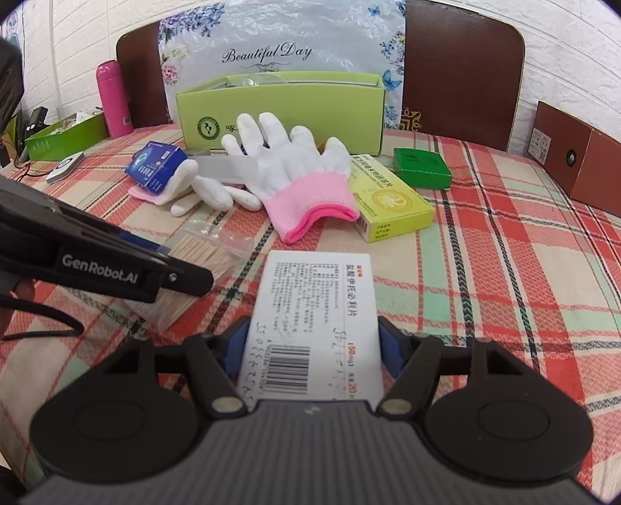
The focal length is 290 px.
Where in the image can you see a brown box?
(578, 155)

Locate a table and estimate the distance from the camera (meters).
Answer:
[505,271], 0.196 meters

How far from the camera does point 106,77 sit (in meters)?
0.430

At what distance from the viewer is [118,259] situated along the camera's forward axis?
0.298ft

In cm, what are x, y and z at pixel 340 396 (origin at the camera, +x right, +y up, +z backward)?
(1.2, -5.6, -10.2)

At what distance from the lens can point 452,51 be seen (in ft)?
1.112

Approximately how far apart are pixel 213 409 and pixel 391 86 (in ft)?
1.624

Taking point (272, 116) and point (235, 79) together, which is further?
point (235, 79)

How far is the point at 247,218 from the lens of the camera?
246 millimetres

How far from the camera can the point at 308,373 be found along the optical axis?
4.35 inches

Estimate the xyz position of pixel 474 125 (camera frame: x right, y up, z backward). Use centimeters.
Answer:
(28.0, 21.9, -40.4)

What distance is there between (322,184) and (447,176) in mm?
150

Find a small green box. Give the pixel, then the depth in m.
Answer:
(421, 166), 0.290 m

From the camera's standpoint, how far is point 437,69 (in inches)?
14.47

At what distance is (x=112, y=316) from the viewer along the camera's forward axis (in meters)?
0.161

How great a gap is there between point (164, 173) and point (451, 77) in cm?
44.6

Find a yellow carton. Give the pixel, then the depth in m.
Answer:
[392, 197], 0.238 m

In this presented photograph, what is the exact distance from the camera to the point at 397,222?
0.219 m

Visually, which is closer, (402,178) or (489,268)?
(489,268)

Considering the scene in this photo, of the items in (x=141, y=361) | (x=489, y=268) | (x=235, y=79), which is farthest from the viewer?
(x=235, y=79)

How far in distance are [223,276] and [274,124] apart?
0.582 feet

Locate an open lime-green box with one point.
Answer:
(280, 112)

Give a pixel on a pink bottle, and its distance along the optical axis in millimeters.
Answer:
[113, 98], 472 millimeters
